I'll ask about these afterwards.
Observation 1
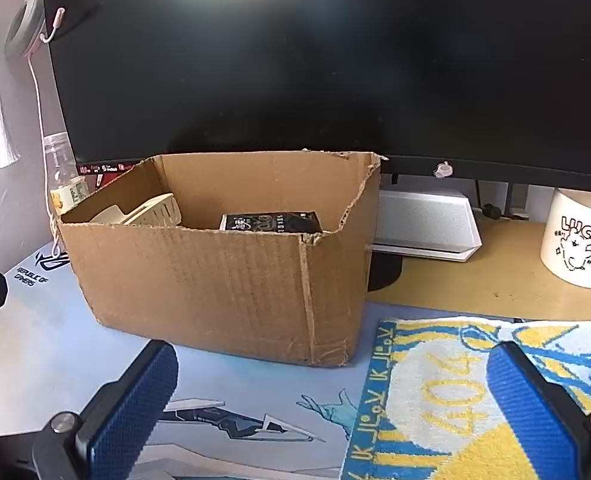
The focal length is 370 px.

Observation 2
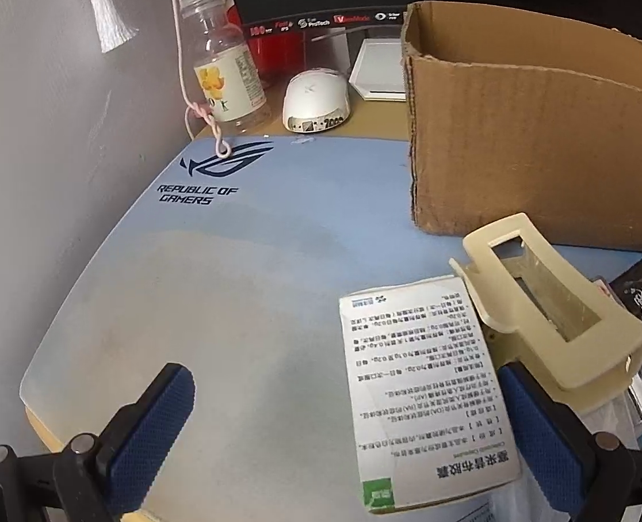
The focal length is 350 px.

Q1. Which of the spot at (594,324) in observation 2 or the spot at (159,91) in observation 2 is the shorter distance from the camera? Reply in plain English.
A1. Checking the spot at (594,324) in observation 2 against the spot at (159,91) in observation 2, the one with less depth is the spot at (594,324) in observation 2.

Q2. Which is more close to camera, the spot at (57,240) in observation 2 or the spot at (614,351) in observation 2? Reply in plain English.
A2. Between the spot at (57,240) in observation 2 and the spot at (614,351) in observation 2, the one more in the foreground is the spot at (614,351) in observation 2.

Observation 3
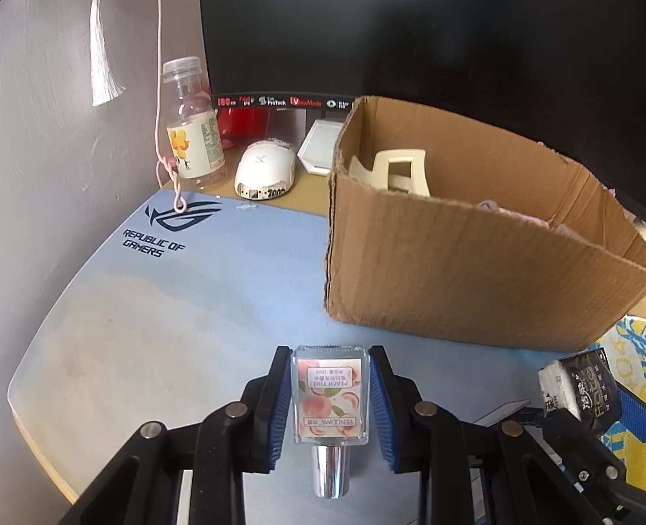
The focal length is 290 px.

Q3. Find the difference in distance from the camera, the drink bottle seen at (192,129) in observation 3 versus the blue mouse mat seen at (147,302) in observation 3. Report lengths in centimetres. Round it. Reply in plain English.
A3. Behind the blue mouse mat seen at (147,302) in observation 3, at a greater camera distance, sits the drink bottle seen at (192,129) in observation 3, by 6 centimeters.

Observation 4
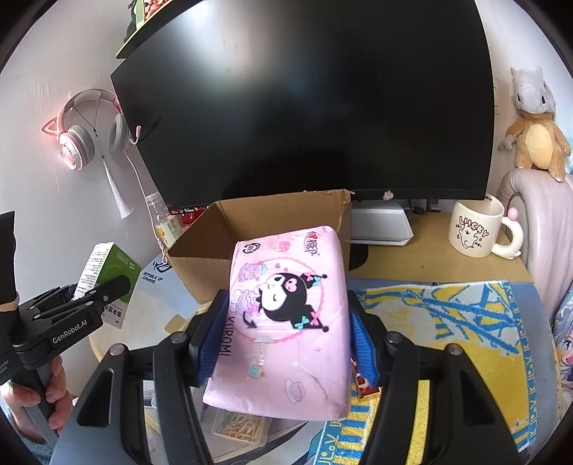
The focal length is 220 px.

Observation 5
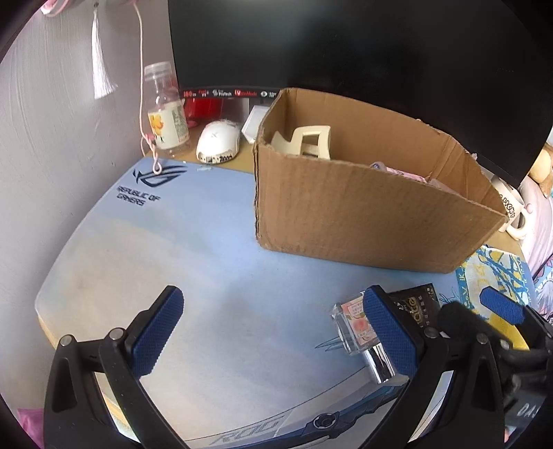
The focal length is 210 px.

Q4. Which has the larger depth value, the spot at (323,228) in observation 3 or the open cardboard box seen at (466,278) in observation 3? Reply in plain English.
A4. Of the spot at (323,228) in observation 3 and the open cardboard box seen at (466,278) in observation 3, the more remote from the camera is the spot at (323,228) in observation 3.

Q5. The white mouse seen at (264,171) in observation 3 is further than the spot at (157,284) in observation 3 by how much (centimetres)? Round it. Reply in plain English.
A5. Behind the spot at (157,284) in observation 3, at a greater camera distance, sits the white mouse seen at (264,171) in observation 3, by 7 centimeters.

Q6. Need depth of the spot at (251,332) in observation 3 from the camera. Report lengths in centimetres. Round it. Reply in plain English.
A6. Judging by eye, the spot at (251,332) in observation 3 is 18 centimeters from the camera.

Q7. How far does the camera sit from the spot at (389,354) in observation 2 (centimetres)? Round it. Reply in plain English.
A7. From the lens, the spot at (389,354) in observation 2 is about 11 centimeters away.

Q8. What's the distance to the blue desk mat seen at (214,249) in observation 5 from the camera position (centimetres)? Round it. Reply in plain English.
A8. The z-distance from the camera to the blue desk mat seen at (214,249) in observation 5 is 19 centimeters.

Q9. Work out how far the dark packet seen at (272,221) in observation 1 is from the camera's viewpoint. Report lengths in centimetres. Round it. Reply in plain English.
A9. The dark packet seen at (272,221) in observation 1 sits 23 centimeters from the camera.

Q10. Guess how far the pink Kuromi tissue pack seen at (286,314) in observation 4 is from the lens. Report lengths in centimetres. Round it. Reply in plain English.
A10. The estimated depth of the pink Kuromi tissue pack seen at (286,314) in observation 4 from the camera is 10 centimeters.

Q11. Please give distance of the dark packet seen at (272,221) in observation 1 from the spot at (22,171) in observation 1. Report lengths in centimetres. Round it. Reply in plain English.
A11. The 3D distance between the dark packet seen at (272,221) in observation 1 and the spot at (22,171) in observation 1 comes to 46 centimeters.

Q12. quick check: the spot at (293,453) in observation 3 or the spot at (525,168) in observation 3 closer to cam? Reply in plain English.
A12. Of the spot at (293,453) in observation 3 and the spot at (525,168) in observation 3, the lower depth value goes to the spot at (293,453) in observation 3.

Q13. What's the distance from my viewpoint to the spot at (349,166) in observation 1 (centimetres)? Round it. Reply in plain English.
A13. The camera is separated from the spot at (349,166) in observation 1 by 31 centimeters.

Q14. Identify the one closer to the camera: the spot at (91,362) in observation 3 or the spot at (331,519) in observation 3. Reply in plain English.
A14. Looking at the spot at (91,362) in observation 3 and the spot at (331,519) in observation 3, the camera sits closer to the spot at (331,519) in observation 3.

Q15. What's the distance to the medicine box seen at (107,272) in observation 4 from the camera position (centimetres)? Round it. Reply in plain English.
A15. The medicine box seen at (107,272) in observation 4 appears at a camera distance of 16 centimeters.

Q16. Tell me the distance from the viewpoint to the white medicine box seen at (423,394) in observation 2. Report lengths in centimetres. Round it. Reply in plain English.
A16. The z-distance from the camera to the white medicine box seen at (423,394) in observation 2 is 10 centimeters.

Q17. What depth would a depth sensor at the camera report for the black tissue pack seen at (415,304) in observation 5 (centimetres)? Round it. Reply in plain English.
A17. Relative to the camera, the black tissue pack seen at (415,304) in observation 5 sits at a depth of 14 centimeters.

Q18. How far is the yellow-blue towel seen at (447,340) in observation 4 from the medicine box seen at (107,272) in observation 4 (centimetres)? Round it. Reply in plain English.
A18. As the crow flies, the yellow-blue towel seen at (447,340) in observation 4 to the medicine box seen at (107,272) in observation 4 is 36 centimeters.

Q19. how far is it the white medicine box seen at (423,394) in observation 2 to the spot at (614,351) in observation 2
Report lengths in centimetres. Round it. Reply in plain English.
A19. The 3D distance between the white medicine box seen at (423,394) in observation 2 and the spot at (614,351) in observation 2 comes to 6 centimeters.

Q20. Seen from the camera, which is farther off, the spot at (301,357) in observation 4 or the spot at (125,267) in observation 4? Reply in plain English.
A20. Of the two, the spot at (301,357) in observation 4 and the spot at (125,267) in observation 4, the farther is the spot at (125,267) in observation 4.

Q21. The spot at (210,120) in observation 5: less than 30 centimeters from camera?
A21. No.

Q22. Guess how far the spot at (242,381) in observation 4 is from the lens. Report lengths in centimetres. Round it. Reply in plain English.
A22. Judging by eye, the spot at (242,381) in observation 4 is 8 centimeters from the camera.

